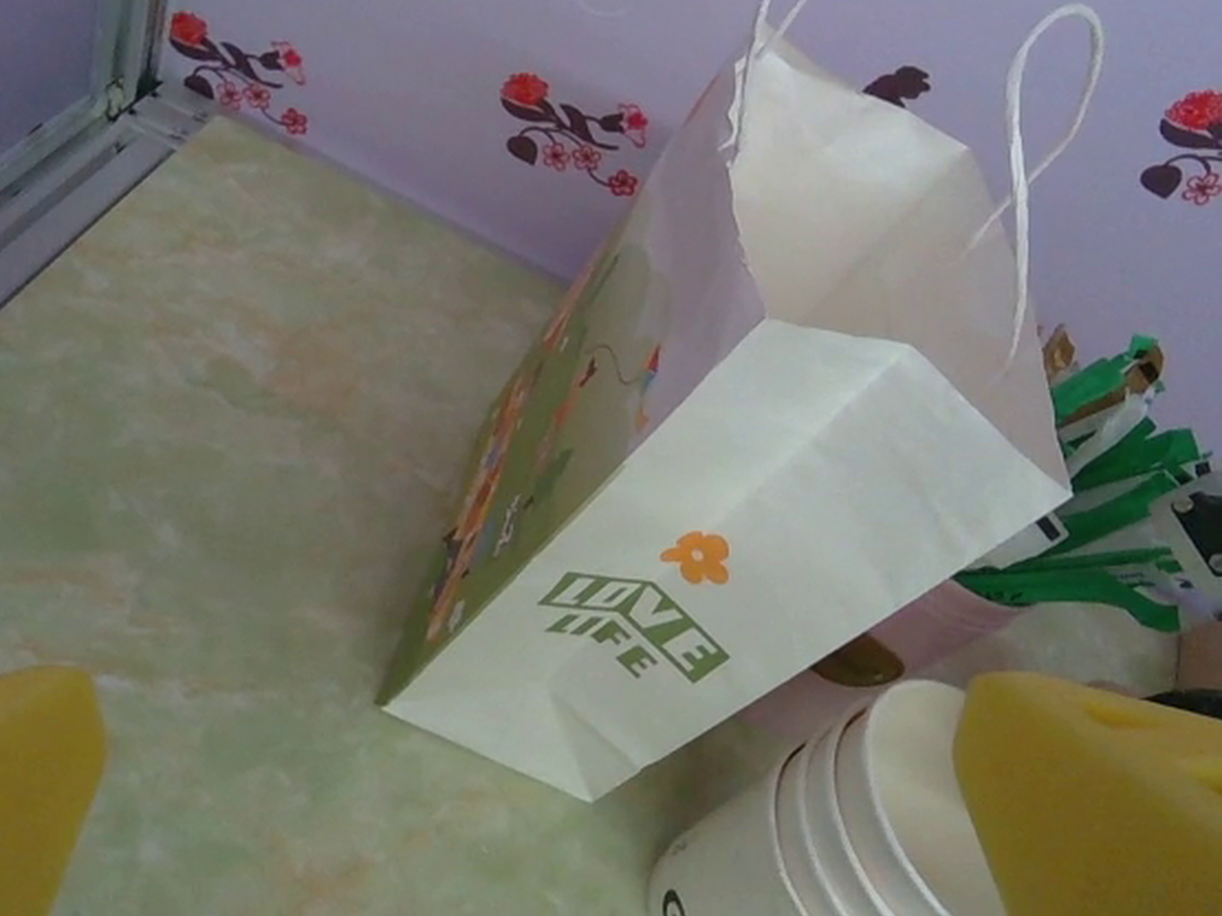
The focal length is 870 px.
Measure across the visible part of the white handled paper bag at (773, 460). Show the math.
Physical span ≈ 32.6 cm
Opposite edges: (559, 786), (972, 159)
Apparent span = √((972 − 559)² + (786 − 159)²) = 751 px
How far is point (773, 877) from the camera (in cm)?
31.7
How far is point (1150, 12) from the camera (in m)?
0.481
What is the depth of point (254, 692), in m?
0.364
